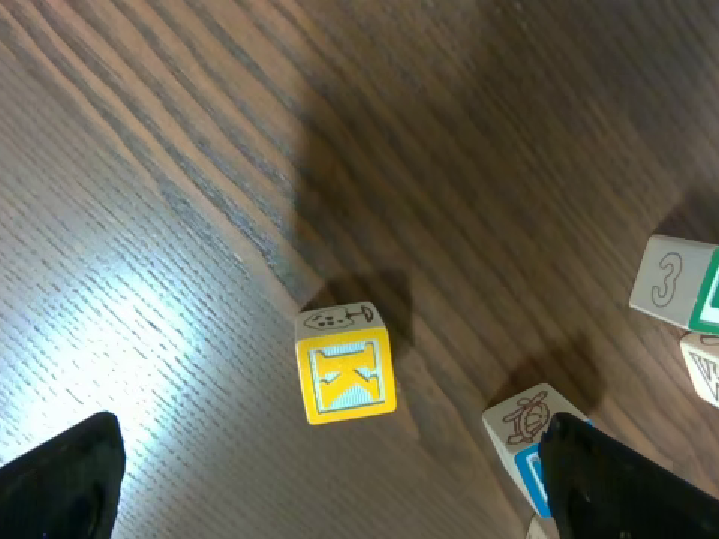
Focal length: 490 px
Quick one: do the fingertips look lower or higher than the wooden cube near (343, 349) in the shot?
lower
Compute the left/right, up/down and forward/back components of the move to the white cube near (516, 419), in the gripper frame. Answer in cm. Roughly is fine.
right: 7 centimetres / down: 6 centimetres / forward: 7 centimetres
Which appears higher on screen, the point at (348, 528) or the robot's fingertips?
the robot's fingertips
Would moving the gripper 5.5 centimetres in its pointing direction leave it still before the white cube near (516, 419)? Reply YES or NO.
YES
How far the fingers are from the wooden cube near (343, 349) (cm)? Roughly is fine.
~6 centimetres
